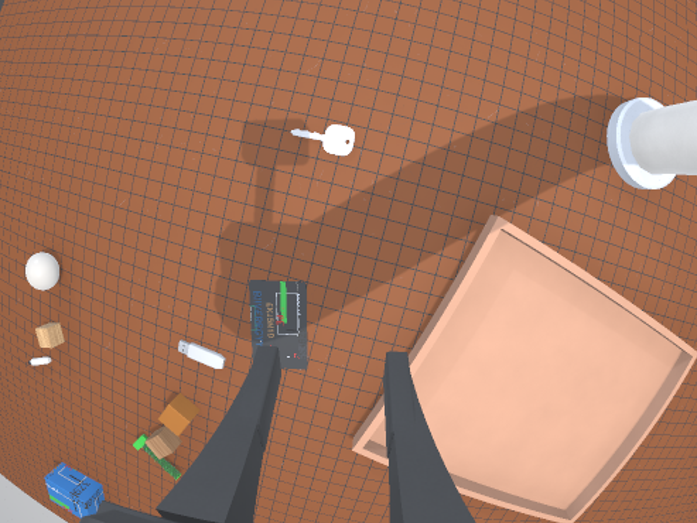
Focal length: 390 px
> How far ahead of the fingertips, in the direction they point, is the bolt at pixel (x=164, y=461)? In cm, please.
12.2 cm.
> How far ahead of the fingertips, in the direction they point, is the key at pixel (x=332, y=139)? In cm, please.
24.1 cm.
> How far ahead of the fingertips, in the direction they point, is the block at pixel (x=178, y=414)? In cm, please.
13.3 cm.
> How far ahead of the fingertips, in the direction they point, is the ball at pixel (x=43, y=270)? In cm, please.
18.4 cm.
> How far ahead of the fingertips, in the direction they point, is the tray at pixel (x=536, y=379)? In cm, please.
15.5 cm.
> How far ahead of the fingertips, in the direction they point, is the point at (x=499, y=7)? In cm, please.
28.3 cm.
